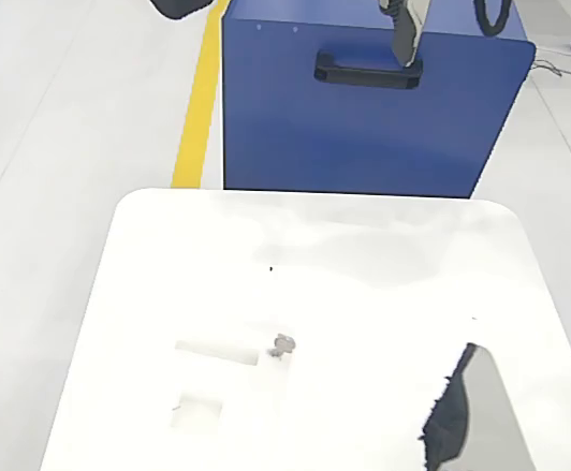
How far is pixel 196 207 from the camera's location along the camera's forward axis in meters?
0.787

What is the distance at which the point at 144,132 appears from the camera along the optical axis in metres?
1.939

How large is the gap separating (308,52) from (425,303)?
0.374 metres

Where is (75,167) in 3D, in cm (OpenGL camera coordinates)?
(-73.2, 24.5, -177.4)

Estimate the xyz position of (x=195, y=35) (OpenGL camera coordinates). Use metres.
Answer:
(-0.414, 0.910, -2.479)

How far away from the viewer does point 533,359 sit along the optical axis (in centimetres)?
64.2

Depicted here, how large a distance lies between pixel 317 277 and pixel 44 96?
1.833m

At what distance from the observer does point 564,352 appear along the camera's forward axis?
65.3cm

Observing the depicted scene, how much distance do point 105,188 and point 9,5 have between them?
5.419 ft

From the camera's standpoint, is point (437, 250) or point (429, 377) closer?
point (429, 377)

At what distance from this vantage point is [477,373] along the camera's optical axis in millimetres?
109

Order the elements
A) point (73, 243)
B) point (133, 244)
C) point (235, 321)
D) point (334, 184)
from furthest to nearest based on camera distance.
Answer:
point (73, 243), point (334, 184), point (133, 244), point (235, 321)

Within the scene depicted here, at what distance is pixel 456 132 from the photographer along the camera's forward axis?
0.825 meters

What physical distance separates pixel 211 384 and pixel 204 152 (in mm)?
1427

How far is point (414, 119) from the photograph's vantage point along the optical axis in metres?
0.814

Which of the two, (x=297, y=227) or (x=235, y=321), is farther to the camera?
(x=297, y=227)

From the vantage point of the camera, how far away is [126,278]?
672 millimetres

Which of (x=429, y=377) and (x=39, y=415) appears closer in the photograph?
(x=429, y=377)

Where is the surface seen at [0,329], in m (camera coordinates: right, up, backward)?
(-0.768, -0.245, -1.276)

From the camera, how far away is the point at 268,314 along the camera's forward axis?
61.5cm

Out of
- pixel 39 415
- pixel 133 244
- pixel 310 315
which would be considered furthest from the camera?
pixel 39 415

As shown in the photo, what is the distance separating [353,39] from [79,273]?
103.9 centimetres

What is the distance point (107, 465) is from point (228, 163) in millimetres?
555
